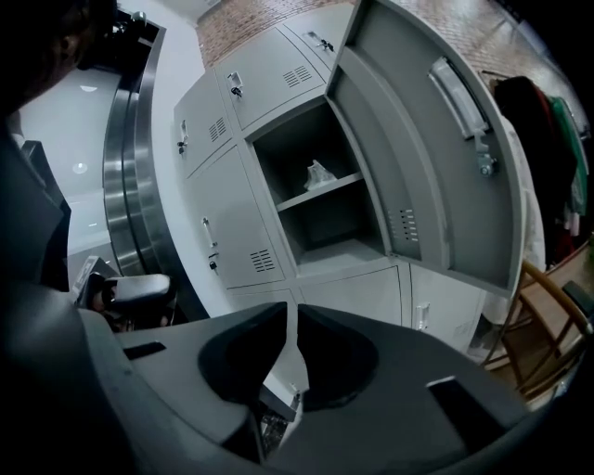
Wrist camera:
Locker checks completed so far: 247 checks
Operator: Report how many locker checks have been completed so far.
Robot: 247 checks have been completed so far.
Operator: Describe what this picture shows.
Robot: A wide-angle view over a dark gripper shows a bank of light grey lockers with one door open, a crumpled whitish item on the shelf inside, and clothes and a wooden chair off to the right.
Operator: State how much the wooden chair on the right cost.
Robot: Can't tell from the photo.
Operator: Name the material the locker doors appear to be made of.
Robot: Painted metal.
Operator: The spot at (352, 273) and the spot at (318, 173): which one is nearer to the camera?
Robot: The spot at (352, 273).
